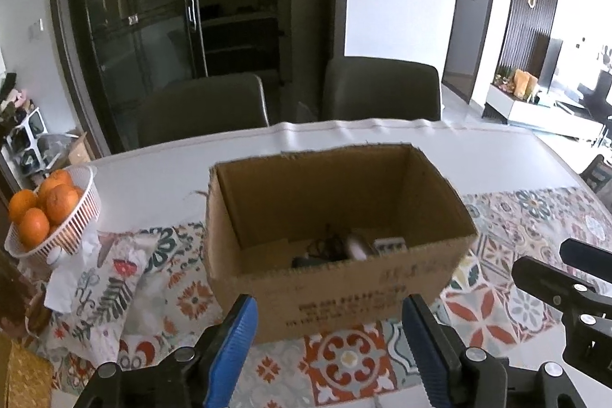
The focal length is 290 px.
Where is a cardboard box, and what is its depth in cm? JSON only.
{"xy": [267, 206], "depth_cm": 33.8}
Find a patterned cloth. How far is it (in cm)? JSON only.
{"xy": [349, 364], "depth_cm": 29.3}
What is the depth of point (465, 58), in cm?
274.5
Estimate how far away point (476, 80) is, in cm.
244.2
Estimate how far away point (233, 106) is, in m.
0.630
